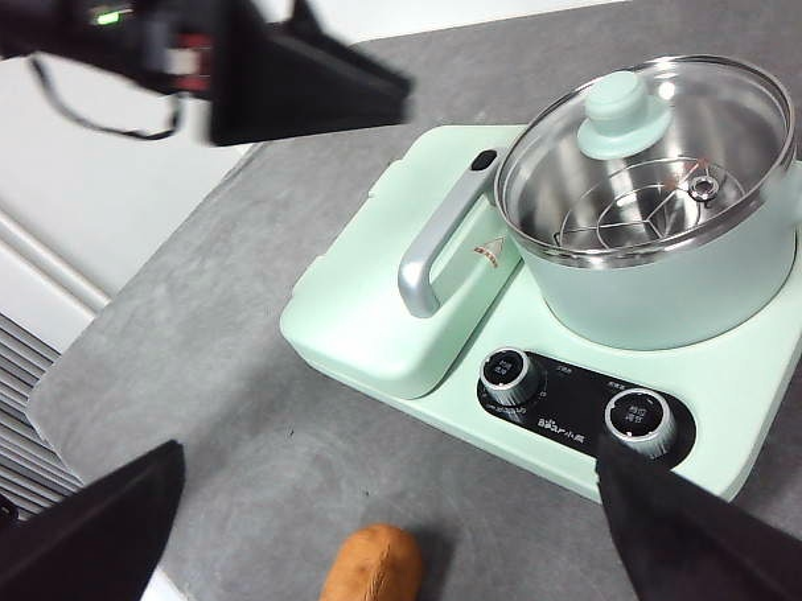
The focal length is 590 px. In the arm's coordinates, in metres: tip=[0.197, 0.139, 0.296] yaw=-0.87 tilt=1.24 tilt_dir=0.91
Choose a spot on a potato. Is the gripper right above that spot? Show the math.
Potato: at (369, 597)
Spot straight below the gripper: below the picture
Offset right in the picture ≈ -0.140 m
Offset up in the picture ≈ 0.073 m
Picture right, in the arm's axes = (cos(yaw), sin(yaw)) = (cos(-0.87), sin(-0.87)) = (0.645, -0.764)
Picture up, in the arm's axes = (-sin(yaw), cos(yaw)) = (0.764, 0.645)
Move = offset right · picture right + offset up · picture up = -0.140 · (0.645, -0.764) + 0.073 · (0.764, 0.645) = (-0.035, 0.154) m
Target = tip + move = (0.197, 0.139) + (-0.035, 0.154) = (0.162, 0.293) m
Distance to move = √((-0.035)² + 0.154²) = 0.158 m
Lined up (within 0.02 m)? 0.158 ≥ 0.02, so no
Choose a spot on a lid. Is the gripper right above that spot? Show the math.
Lid: at (648, 161)
Spot straight below the gripper: below the picture
Offset right in the picture ≈ 0.092 m
Offset up in the picture ≈ 0.224 m
Picture right, in the arm's axes = (cos(yaw), sin(yaw)) = (cos(-0.87), sin(-0.87)) = (0.645, -0.764)
Picture up, in the arm's axes = (-sin(yaw), cos(yaw)) = (0.764, 0.645)
Move = offset right · picture right + offset up · picture up = 0.092 · (0.645, -0.764) + 0.224 · (0.764, 0.645) = (0.230, 0.074) m
Target = tip + move = (0.197, 0.139) + (0.230, 0.074) = (0.427, 0.213) m
Distance to move = √(0.230² + 0.074²) = 0.242 m
Lined up (within 0.02 m)? 0.242 ≥ 0.02, so no
